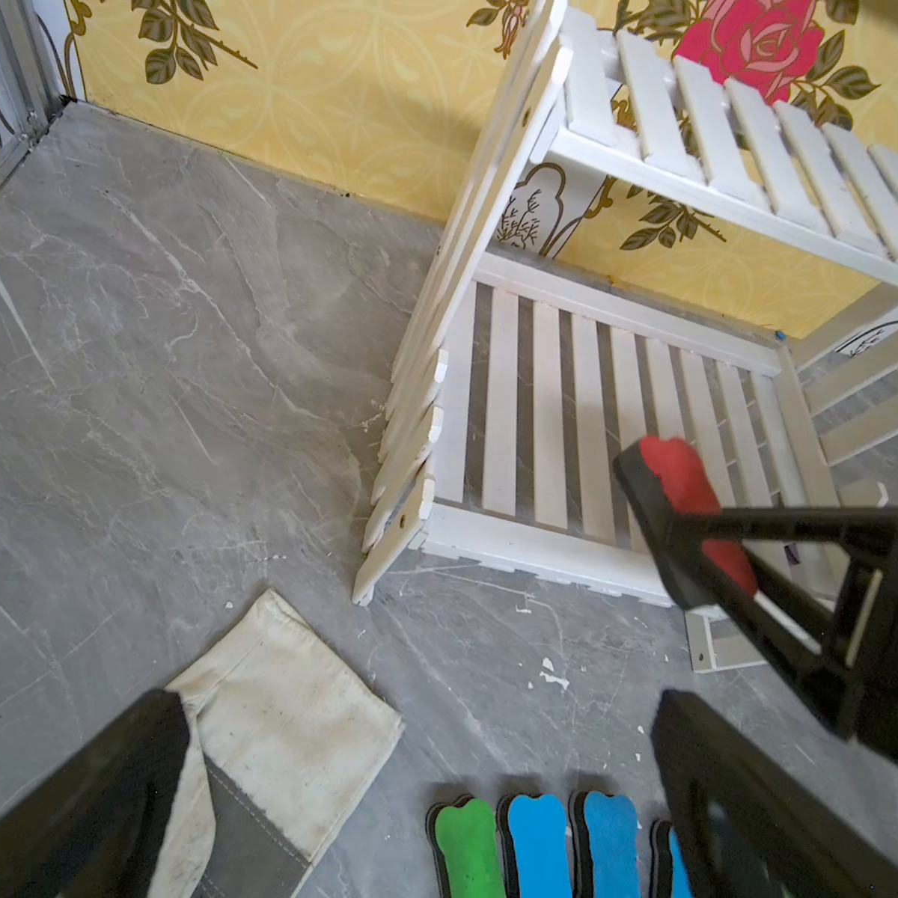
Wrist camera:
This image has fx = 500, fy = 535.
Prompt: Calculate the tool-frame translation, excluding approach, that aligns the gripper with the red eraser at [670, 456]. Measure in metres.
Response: Right: 0.118 m; down: 0.023 m.

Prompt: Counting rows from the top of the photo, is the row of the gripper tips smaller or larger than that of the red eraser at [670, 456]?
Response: Larger.

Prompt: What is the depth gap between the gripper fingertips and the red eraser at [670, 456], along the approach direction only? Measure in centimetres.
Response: 13.7 cm.

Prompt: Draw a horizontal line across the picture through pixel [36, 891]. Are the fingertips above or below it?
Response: Above.

